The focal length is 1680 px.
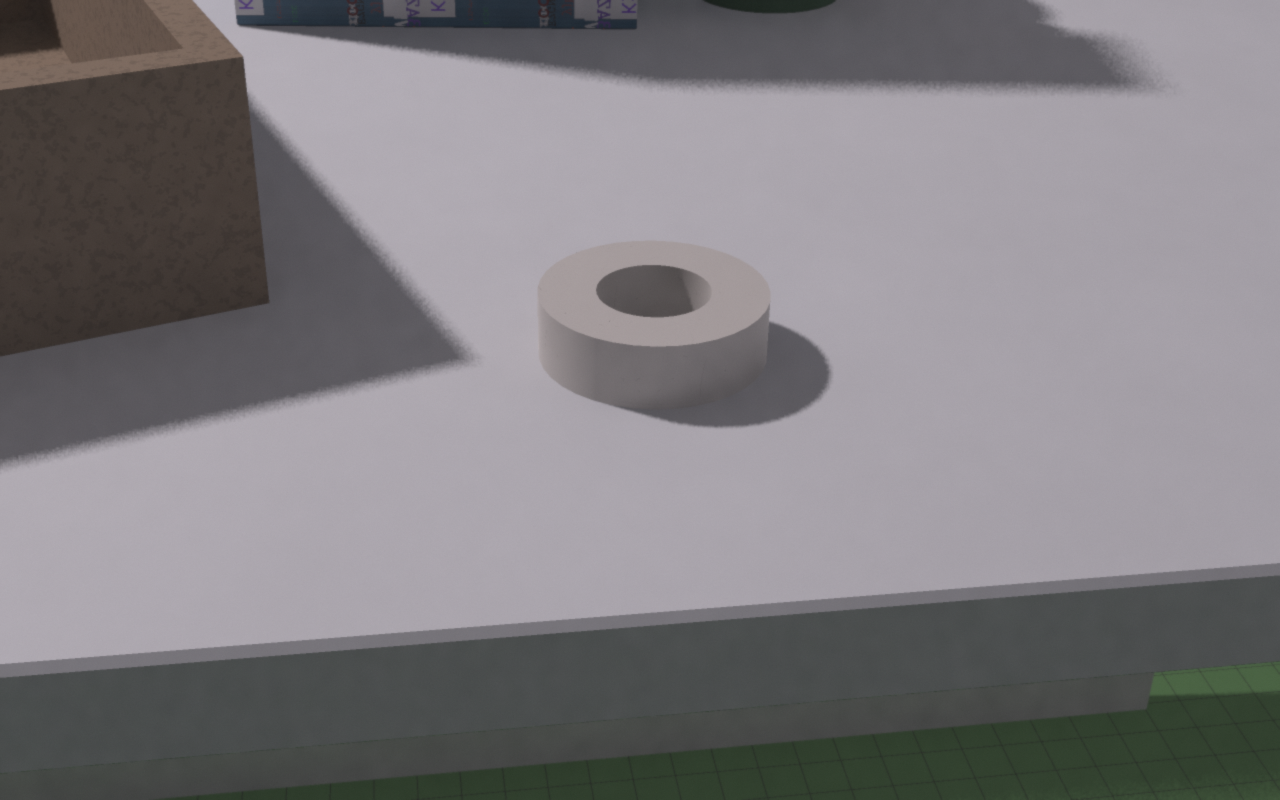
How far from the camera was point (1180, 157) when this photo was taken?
0.603 m

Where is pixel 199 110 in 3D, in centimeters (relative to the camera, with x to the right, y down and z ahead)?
(-12.0, -7.9, 45.6)

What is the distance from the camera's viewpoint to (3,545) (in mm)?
386

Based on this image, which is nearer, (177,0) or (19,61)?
(177,0)

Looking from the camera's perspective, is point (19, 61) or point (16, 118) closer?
point (16, 118)

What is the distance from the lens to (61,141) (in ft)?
1.451

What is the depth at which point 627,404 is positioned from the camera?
1.457 ft

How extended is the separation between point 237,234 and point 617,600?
17.7 cm

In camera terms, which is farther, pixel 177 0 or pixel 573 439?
pixel 177 0

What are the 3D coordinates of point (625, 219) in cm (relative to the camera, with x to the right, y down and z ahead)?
(-0.5, -5.9, 54.8)

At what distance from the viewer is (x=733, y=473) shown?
41.8 cm

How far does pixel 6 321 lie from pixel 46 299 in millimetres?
12

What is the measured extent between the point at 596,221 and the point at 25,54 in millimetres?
271

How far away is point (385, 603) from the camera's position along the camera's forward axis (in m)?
0.370

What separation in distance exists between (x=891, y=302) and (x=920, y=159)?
0.376ft

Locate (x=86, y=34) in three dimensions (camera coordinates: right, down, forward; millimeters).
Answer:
(-201, -132, 608)

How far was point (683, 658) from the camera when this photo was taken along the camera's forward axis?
1.228 ft

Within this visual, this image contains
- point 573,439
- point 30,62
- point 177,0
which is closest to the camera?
point 573,439

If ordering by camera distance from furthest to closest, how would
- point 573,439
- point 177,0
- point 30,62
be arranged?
point 30,62, point 177,0, point 573,439

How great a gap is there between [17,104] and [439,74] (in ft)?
0.820

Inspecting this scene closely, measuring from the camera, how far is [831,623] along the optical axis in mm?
376

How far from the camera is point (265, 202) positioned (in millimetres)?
554

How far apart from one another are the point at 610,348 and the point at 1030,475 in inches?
4.39
